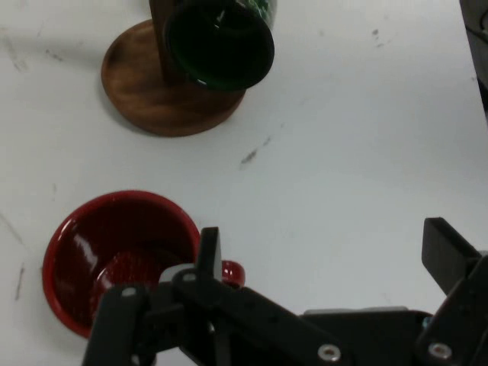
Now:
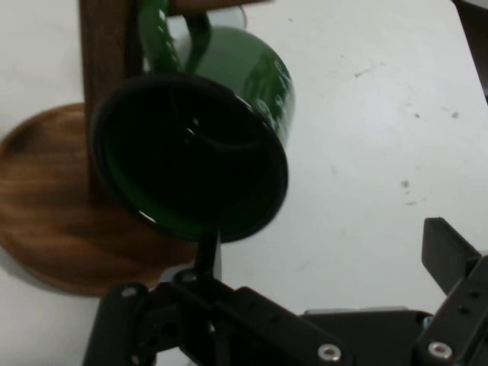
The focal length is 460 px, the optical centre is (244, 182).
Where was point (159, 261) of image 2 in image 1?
[215, 110]
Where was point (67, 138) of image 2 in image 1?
[141, 47]
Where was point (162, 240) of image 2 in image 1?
[213, 99]
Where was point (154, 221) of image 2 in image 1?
[205, 83]
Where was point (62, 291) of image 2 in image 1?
[164, 136]
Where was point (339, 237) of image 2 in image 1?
[328, 78]
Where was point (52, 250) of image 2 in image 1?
[153, 114]
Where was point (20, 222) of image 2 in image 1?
[130, 102]
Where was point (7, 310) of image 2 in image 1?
[139, 149]
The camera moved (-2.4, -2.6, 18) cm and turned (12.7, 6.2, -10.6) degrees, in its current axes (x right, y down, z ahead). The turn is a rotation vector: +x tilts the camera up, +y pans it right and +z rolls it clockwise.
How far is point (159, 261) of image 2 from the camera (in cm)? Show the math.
Match in image 1: (215, 110)
Lens distortion: small
Corrected for the turn = (215, 110) rotated by (-12.7, -6.2, 10.6) degrees = (170, 203)
Disparity in y = 203 - 261 = -58 px
Pixels from centre = 203 - 182 = 21 px
Depth = (focal length · move down - pixels from centre · move ahead) / disparity = (460 · (-2.6) - 21 · 18) / (-58) = (-1196 - 378) / (-58) = -1574 / (-58) = 27.1 cm
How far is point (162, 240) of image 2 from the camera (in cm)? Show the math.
Match in image 1: (213, 99)
Lens distortion: small
Corrected for the turn = (213, 99) rotated by (-12.7, -6.2, 10.6) degrees = (170, 192)
Disparity in y = 192 - 240 = -48 px
Pixels from centre = 192 - 182 = 10 px
Depth = (focal length · move down - pixels from centre · move ahead) / disparity = (460 · (-2.6) - 10 · 18) / (-48) = (-1196 - 180) / (-48) = -1376 / (-48) = 28.7 cm
